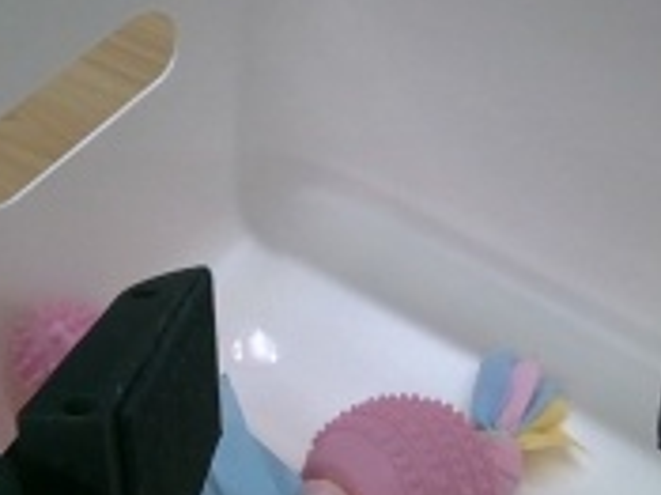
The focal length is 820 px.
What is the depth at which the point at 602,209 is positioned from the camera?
262mm

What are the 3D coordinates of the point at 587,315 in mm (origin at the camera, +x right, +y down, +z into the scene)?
(93, 24, 290)

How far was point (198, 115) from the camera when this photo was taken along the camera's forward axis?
29.1 cm

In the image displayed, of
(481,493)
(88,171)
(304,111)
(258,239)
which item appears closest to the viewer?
(481,493)

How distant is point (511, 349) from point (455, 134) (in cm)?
8.0

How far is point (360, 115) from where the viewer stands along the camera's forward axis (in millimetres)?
302

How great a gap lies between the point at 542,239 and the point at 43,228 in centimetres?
16.6

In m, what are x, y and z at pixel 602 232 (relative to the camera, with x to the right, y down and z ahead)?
(0.090, -0.005, 0.268)

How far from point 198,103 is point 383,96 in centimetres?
6.4

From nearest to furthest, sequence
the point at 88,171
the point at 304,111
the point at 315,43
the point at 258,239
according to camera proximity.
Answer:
the point at 88,171 < the point at 315,43 < the point at 304,111 < the point at 258,239

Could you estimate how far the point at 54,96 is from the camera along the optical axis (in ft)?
1.342

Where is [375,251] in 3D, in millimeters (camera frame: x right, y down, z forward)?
(18, 2, 322)

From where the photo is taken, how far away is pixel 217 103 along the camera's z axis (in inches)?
11.62

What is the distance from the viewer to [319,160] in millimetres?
328

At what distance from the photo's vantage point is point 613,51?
0.224 meters

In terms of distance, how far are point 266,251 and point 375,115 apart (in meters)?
0.071

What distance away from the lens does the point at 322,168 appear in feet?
1.080

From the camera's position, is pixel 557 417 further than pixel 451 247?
No

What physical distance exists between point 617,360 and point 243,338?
13.6cm

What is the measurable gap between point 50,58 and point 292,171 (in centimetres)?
11.6

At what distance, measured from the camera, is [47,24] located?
0.755ft

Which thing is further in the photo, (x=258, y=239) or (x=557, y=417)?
(x=258, y=239)

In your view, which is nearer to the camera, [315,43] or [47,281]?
[47,281]
